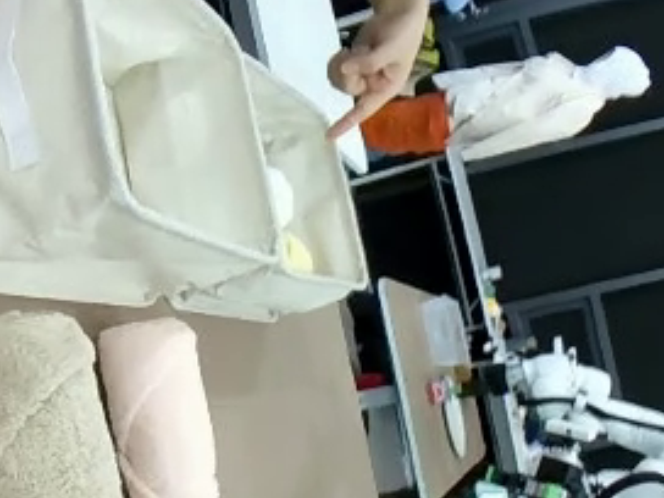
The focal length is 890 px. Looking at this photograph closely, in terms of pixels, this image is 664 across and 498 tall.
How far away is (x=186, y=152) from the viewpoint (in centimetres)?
75.9

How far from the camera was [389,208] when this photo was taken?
446.4 centimetres

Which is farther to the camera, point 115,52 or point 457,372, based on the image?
point 457,372

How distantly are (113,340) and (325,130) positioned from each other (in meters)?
0.499

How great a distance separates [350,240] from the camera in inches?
41.15

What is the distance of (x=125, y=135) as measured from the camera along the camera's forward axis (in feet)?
2.514

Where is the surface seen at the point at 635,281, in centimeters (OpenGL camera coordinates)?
(144.4, -13.0, -406.8)

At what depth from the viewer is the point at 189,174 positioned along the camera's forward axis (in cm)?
75.6

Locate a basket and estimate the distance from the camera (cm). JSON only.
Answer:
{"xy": [23, 101], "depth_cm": 49.9}

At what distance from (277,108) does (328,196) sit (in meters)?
0.129

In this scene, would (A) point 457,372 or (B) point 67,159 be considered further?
(A) point 457,372

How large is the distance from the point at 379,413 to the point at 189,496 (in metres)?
1.637

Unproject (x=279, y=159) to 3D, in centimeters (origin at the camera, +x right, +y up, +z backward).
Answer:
(-6.3, 10.8, -106.5)

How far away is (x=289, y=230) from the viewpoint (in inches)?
41.06

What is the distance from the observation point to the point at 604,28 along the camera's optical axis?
4.230 meters

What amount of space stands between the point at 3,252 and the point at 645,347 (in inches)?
155.53

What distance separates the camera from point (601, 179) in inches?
164.56

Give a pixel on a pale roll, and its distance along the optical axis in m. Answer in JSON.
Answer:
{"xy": [186, 147], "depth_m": 0.759}

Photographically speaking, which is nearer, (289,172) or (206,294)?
(206,294)
